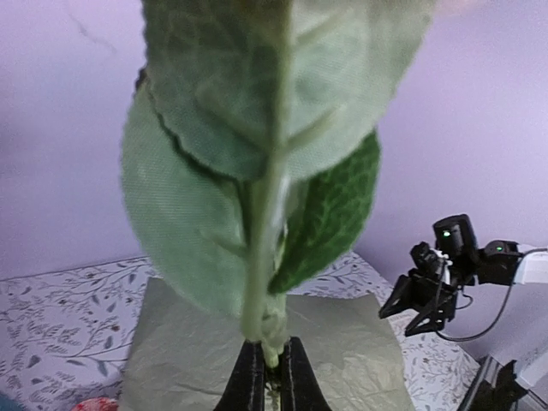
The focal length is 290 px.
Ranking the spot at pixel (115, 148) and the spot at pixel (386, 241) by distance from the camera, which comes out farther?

spot at pixel (386, 241)

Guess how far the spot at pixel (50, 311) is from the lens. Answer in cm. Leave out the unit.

42.4

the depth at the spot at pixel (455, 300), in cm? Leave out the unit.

36.7

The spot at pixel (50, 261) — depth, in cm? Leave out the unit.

49.2

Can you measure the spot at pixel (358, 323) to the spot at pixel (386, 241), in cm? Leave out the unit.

32.9

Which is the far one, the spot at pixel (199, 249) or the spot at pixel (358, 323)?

spot at pixel (358, 323)

